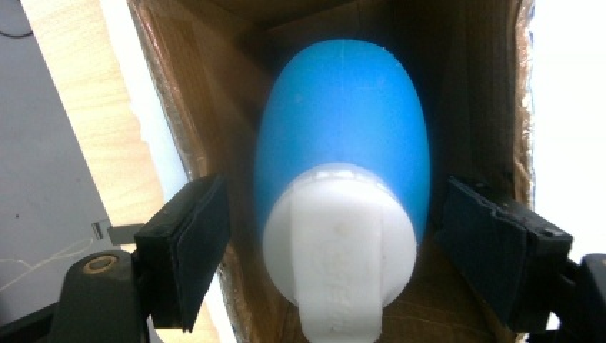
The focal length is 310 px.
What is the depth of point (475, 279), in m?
0.081
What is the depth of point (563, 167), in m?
0.237
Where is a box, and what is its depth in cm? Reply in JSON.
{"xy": [222, 45], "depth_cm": 13.2}
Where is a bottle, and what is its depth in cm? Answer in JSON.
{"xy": [320, 206], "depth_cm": 6.1}
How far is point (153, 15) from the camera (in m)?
0.086
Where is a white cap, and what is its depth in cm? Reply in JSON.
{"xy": [339, 242], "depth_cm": 5.8}
